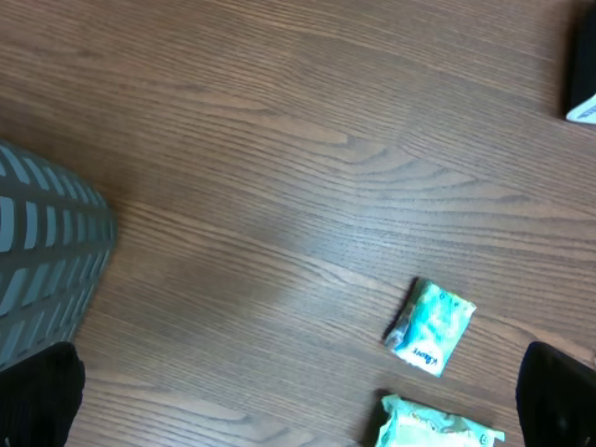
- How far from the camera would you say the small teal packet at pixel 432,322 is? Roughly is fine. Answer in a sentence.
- From the lens, the small teal packet at pixel 432,322 is about 35 cm away.
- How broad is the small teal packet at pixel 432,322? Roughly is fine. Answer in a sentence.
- Width-wise, the small teal packet at pixel 432,322 comes in at 5 cm.
